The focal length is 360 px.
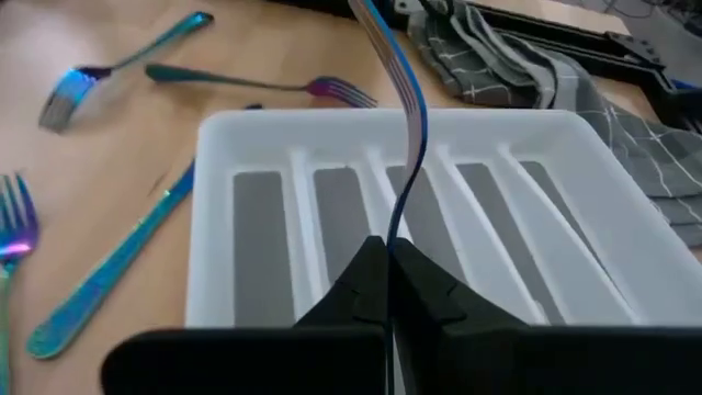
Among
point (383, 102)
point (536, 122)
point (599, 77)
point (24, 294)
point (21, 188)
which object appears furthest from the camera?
point (599, 77)

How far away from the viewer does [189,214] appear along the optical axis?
24.6 cm

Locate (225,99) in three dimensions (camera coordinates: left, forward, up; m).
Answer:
(0.114, 0.318, 0.089)

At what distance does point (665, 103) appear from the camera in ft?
1.301

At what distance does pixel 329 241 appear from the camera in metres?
0.243

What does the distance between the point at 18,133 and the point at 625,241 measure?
0.462m

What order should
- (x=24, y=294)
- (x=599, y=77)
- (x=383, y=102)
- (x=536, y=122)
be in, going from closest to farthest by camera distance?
(x=24, y=294) < (x=536, y=122) < (x=383, y=102) < (x=599, y=77)

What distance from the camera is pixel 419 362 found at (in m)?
0.069

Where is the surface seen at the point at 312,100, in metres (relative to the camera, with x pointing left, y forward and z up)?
(0.037, 0.332, 0.092)

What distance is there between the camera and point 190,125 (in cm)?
29.4

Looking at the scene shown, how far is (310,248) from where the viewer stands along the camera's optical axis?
0.231 meters

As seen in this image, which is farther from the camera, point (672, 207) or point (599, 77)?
point (599, 77)

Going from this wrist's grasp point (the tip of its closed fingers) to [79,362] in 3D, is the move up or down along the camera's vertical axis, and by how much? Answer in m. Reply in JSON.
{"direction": "down", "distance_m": 0.069}

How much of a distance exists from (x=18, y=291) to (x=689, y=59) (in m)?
3.045

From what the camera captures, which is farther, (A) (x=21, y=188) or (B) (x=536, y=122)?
(B) (x=536, y=122)

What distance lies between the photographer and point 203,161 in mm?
213

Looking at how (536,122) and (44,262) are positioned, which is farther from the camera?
(536,122)

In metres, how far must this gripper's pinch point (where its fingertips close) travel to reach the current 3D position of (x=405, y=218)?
0.156

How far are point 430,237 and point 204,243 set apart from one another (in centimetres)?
15.4

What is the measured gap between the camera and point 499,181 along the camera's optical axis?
0.301 metres

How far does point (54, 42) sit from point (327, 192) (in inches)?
11.94

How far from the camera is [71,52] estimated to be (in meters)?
0.324

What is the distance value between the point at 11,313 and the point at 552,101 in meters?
0.427

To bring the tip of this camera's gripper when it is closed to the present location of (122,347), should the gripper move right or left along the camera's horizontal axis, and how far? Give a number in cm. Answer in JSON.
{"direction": "left", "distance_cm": 3.2}

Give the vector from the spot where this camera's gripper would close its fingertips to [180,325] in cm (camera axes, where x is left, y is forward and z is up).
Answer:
(11.0, 9.5, -5.6)

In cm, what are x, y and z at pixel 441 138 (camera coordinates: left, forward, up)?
(-7.1, 27.8, 4.7)

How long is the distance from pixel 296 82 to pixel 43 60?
223mm
